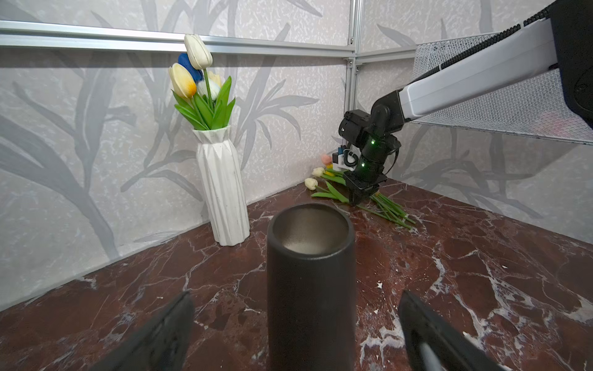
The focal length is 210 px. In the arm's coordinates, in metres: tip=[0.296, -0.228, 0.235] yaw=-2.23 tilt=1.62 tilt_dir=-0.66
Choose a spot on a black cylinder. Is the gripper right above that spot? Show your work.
Black cylinder: pixel (311, 273)
Spot straight below the gripper: below the picture
Error right in the picture ~ 0.011 m
Error up in the picture ~ 0.040 m
Picture right, in the arm's axes = (cos(yaw), sin(yaw)) = (cos(-2.23), sin(-2.23)) = (-0.612, -0.790)
Picture up, in the arm's axes = (-sin(yaw), cos(yaw)) = (0.790, -0.612)
Move = error right * picture right + error up * picture up = 0.011 * (-0.612, -0.790) + 0.040 * (0.790, -0.612) = (0.025, -0.033) m
Target = tip + move = (0.296, -0.228) + (0.025, -0.033) = (0.321, -0.261) m
Length of the move = sqrt(0.025**2 + (-0.033)**2) = 0.041 m
Lined up (within 0.02 m)? 0.041 >= 0.02, so no
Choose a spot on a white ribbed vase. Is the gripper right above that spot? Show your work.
White ribbed vase: pixel (223, 192)
Spot straight below the gripper: below the picture
Error right in the picture ~ -0.143 m
Error up in the picture ~ 0.309 m
Picture right, in the arm's axes = (cos(yaw), sin(yaw)) = (cos(-2.23), sin(-2.23)) = (-0.612, -0.790)
Picture up, in the arm's axes = (-sin(yaw), cos(yaw)) = (0.790, -0.612)
Move = error right * picture right + error up * picture up = -0.143 * (-0.612, -0.790) + 0.309 * (0.790, -0.612) = (0.332, -0.076) m
Target = tip + move = (0.296, -0.228) + (0.332, -0.076) = (0.628, -0.304) m
Length of the move = sqrt(0.332**2 + (-0.076)**2) = 0.341 m
Lined up (within 0.02 m)? 0.341 >= 0.02, so no
